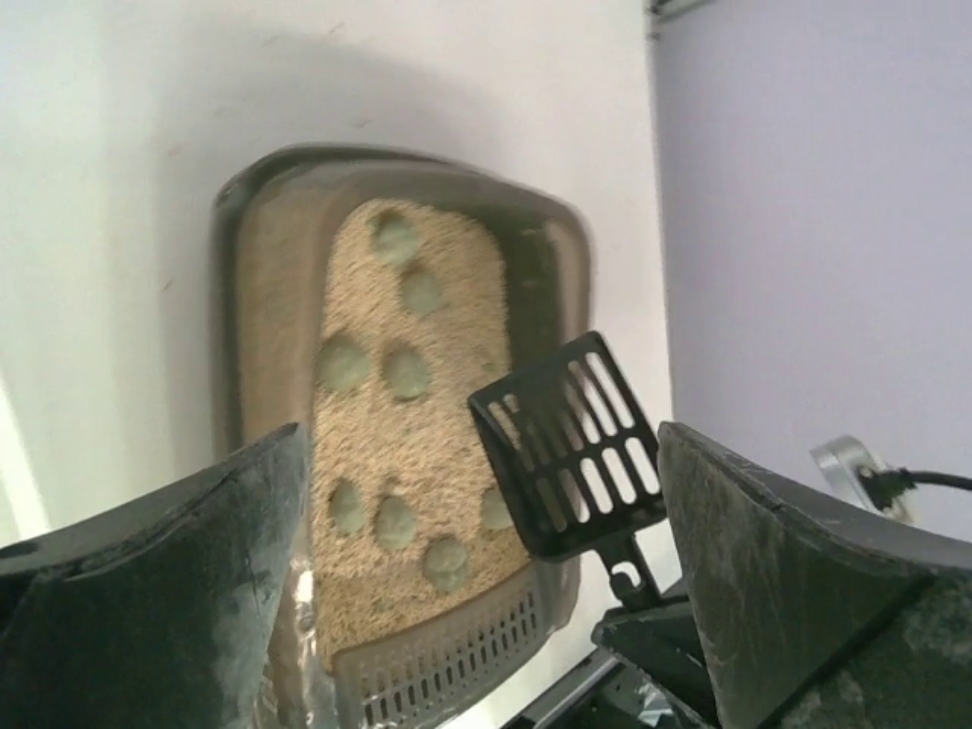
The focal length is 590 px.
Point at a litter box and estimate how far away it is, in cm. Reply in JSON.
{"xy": [422, 675], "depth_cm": 35.7}
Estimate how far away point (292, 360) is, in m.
0.271
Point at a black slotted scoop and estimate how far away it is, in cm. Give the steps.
Location: (568, 439)
Endpoints: (528, 367), (647, 606)
Size in pixels = sqrt((647 - 528)^2 + (606 - 367)^2) = 267 px
Real size ≈ 15.0 cm
Distance = focal length * real size / size in pixels = 590 * 15.0 / 267 = 33.1 cm
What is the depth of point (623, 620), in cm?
32.1
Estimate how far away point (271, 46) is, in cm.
35.7
